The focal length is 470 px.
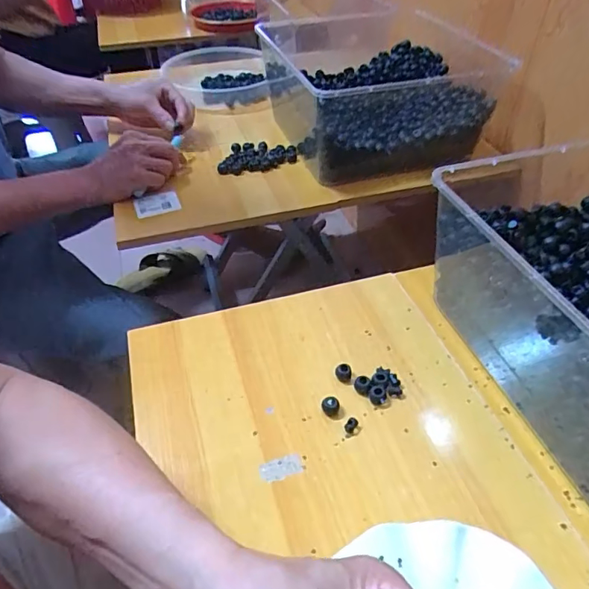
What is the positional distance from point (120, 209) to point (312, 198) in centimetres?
26.4

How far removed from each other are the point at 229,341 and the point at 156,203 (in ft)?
0.898

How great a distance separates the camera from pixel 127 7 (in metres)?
1.398

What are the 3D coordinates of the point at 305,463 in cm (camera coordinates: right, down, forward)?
(0.9, 13.5, 38.1)

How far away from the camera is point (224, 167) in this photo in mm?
707

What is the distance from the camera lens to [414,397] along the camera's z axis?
0.428m

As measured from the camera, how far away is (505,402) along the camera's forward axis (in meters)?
0.424

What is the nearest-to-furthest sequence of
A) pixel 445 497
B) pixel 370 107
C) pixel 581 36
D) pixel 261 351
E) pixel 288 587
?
1. pixel 288 587
2. pixel 445 497
3. pixel 261 351
4. pixel 581 36
5. pixel 370 107

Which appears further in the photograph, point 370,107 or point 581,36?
point 370,107

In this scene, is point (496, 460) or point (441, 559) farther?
point (496, 460)

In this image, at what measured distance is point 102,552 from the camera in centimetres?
28.3

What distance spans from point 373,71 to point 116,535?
81.4 centimetres

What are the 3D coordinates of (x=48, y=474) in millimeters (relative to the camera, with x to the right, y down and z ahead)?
(-151, 110, 289)

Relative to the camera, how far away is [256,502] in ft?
1.176

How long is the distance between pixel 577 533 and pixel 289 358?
0.262 metres

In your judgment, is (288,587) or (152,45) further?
(152,45)

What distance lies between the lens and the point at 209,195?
0.672 meters

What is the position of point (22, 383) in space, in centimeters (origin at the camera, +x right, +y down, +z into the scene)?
(-19.5, 6.4, 33.8)

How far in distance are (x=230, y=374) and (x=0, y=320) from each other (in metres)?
0.405

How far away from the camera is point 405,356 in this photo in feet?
1.506

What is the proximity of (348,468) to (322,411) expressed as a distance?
0.053 metres

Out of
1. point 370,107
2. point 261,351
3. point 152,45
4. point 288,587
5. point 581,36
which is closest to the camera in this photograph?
point 288,587

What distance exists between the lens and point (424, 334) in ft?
1.569
